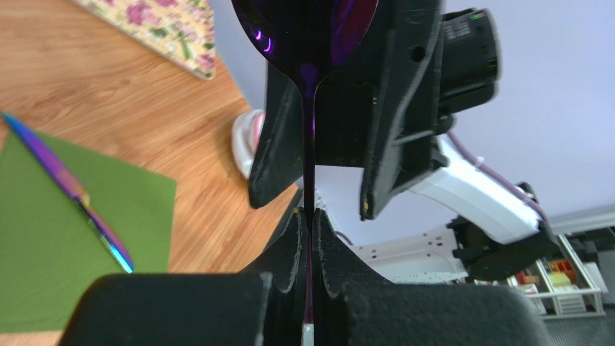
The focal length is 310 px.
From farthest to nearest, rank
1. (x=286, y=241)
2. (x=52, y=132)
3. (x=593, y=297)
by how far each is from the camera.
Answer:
(x=593, y=297), (x=52, y=132), (x=286, y=241)

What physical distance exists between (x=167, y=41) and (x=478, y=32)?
1.710 feet

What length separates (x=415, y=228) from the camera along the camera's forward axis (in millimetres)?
862

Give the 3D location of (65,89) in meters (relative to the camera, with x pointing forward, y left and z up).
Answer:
(0.382, 0.305, 0.107)

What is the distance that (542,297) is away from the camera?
379.7cm

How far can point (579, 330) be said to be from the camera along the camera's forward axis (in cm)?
356.1

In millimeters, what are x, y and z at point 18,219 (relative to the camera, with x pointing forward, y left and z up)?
(306, 291, -43)

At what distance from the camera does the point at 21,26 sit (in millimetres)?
361

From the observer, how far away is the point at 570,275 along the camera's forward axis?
150.84 inches

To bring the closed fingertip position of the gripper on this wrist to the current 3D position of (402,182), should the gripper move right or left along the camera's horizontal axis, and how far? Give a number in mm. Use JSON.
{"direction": "right", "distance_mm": 49}

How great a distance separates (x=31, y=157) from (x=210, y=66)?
37.5 centimetres

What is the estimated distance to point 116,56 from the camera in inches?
18.02

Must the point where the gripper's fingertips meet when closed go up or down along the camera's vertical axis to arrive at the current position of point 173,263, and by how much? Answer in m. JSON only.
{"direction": "down", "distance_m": 0.105}

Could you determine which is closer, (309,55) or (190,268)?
(309,55)

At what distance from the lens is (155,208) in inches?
17.25

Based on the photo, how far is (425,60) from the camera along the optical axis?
0.144m

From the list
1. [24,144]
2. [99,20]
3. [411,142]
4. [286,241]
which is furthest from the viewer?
[99,20]

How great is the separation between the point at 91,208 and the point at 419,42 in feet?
1.285

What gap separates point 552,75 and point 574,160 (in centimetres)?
19.7

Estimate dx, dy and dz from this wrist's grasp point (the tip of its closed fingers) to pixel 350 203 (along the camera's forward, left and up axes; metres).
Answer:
(0.733, -0.111, -0.060)

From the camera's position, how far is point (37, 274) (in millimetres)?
305

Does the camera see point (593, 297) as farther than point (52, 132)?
Yes

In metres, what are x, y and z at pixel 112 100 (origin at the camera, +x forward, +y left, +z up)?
(0.431, 0.278, 0.106)

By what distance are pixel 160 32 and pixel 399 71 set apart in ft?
1.787

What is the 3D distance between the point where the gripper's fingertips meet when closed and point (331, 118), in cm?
6.8

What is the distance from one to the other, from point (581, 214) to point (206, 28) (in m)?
0.933
